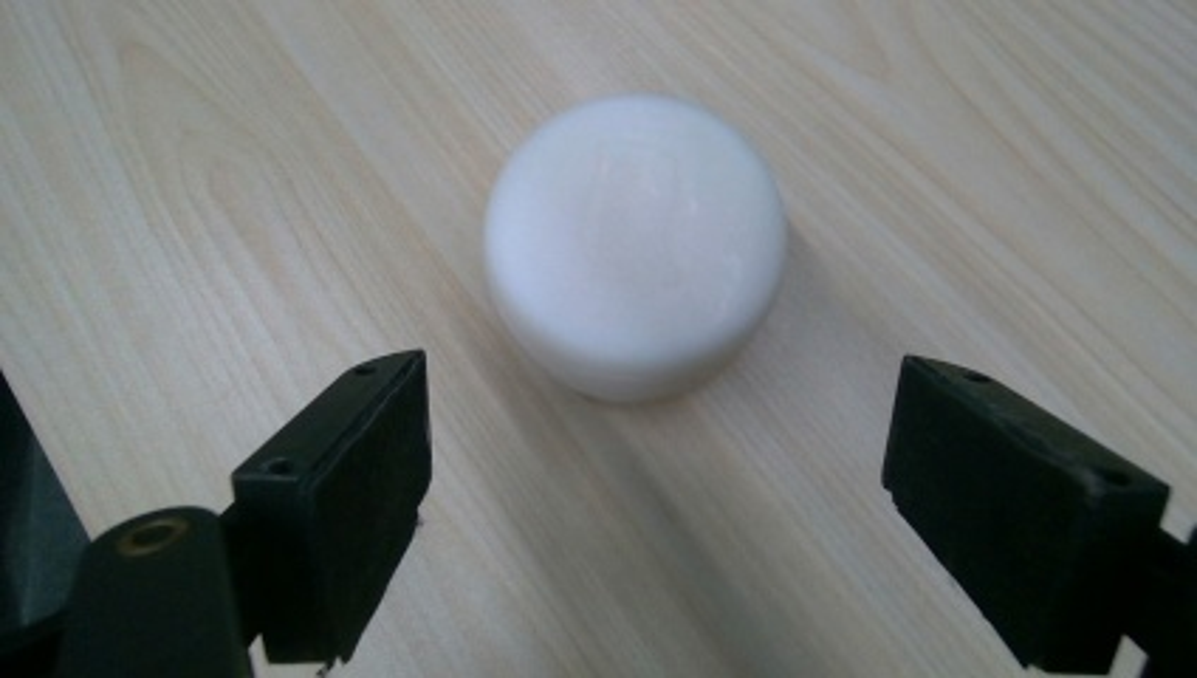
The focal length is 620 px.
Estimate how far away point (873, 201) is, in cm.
16.5
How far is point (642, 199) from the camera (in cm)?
12.6
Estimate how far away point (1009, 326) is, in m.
0.16
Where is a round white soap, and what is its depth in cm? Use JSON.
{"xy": [636, 230], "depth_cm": 12.4}
